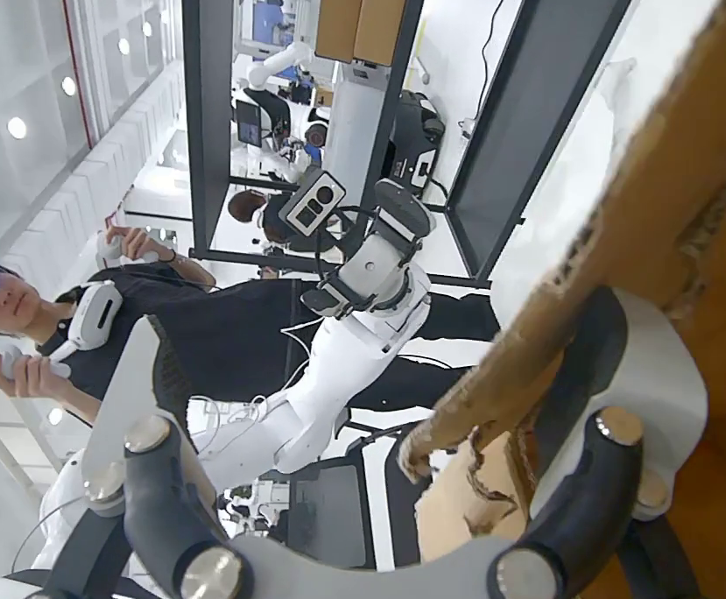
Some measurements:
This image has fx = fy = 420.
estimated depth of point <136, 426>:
8.5 centimetres.
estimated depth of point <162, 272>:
115.9 centimetres.
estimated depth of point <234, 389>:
101.6 centimetres.
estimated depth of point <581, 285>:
10.0 centimetres.
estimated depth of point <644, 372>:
7.6 centimetres.
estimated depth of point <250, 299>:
106.1 centimetres.
